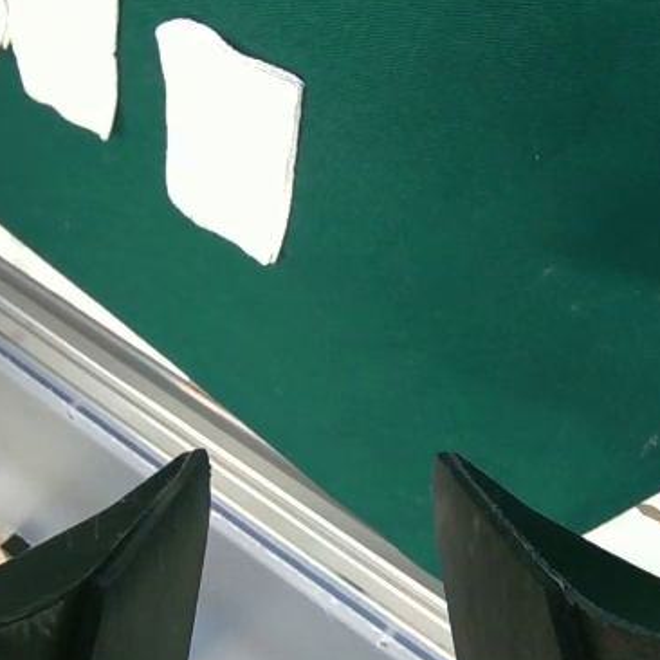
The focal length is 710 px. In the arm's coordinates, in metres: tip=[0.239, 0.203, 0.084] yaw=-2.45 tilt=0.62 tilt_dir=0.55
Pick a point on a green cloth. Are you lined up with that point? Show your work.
Green cloth: at (586, 249)
Going straight down, the gripper lands at: (480, 278)
Gap right in the picture ≈ 0.024 m
Gap up in the picture ≈ 0.020 m
Picture right, in the arm's axes = (cos(yaw), sin(yaw)) = (cos(-2.45), sin(-2.45)) = (-0.770, -0.638)
Picture up, in the arm's axes = (-sin(yaw), cos(yaw)) = (0.638, -0.770)
Move = gap right · picture right + gap up · picture up = 0.024 · (-0.770, -0.638) + 0.020 · (0.638, -0.770) = (-0.006, -0.031) m
Goal = tip + move = (0.239, 0.203) + (-0.006, -0.031) = (0.233, 0.172) m
Length of the move = √((-0.006)² + (-0.031)²) = 0.032 m
Lined up (within 0.02 m)? 0.032 ≥ 0.02, so no
